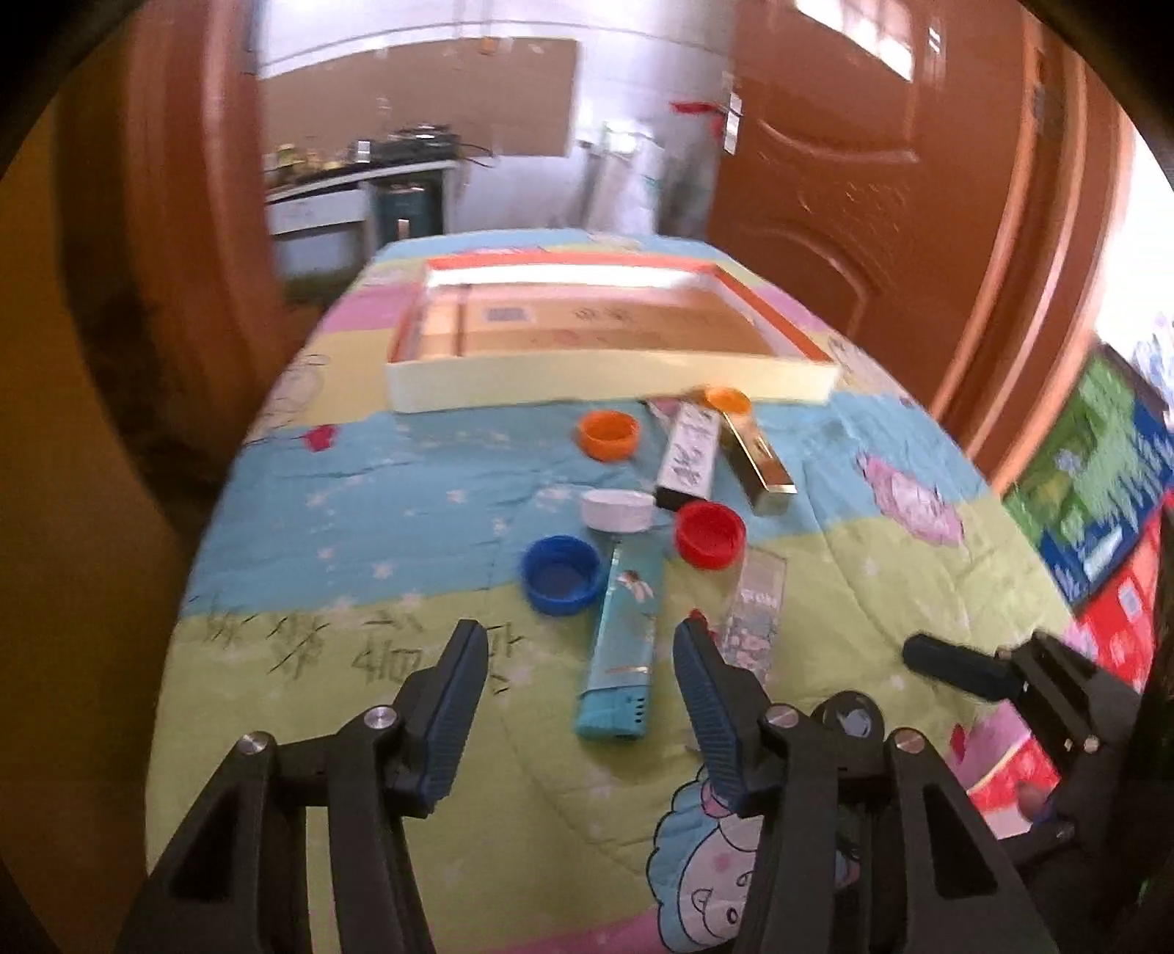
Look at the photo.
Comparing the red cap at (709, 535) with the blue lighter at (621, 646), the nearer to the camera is the blue lighter.
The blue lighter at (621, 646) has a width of 0.8 inches.
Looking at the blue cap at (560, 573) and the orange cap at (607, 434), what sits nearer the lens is the blue cap.
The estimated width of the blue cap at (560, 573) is 1.3 inches.
